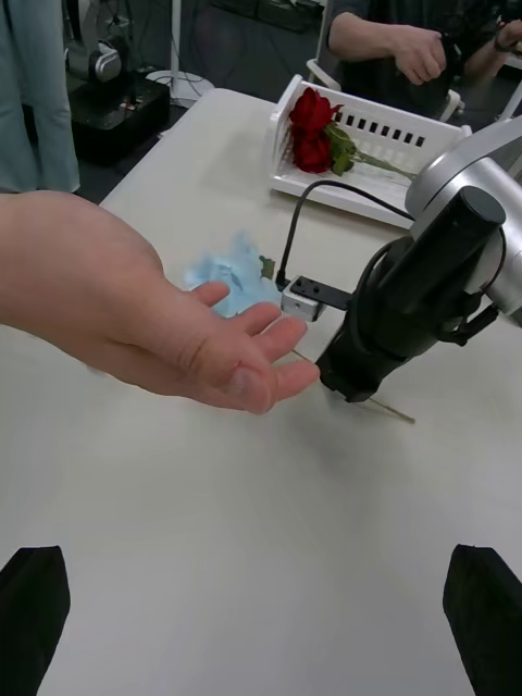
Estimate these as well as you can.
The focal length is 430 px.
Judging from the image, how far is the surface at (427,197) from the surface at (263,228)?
40.1 centimetres
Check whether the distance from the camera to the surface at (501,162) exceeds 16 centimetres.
yes
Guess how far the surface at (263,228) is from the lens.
68.7 centimetres
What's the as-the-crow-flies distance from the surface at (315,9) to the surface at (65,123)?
367.6 centimetres
